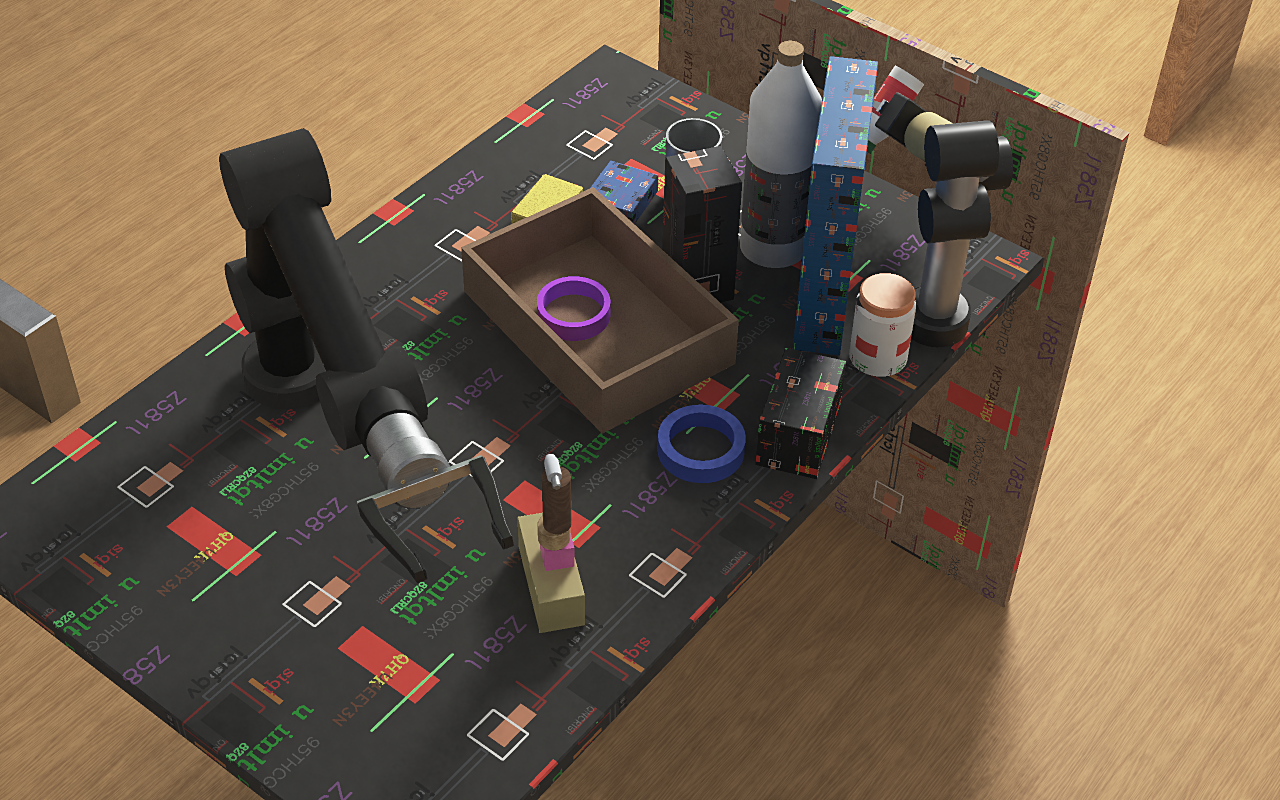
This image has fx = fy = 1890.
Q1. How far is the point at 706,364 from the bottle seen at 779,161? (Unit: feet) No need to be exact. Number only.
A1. 1

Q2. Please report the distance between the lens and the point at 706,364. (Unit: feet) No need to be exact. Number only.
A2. 7

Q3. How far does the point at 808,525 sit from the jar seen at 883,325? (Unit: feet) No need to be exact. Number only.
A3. 4

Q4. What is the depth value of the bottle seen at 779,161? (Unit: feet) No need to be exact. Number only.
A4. 8

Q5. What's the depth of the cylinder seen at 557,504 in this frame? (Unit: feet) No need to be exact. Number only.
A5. 6

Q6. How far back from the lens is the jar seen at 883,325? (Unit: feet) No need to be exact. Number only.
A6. 7

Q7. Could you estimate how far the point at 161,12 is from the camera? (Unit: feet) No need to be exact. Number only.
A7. 14

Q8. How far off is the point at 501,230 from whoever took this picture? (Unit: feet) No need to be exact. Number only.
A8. 8

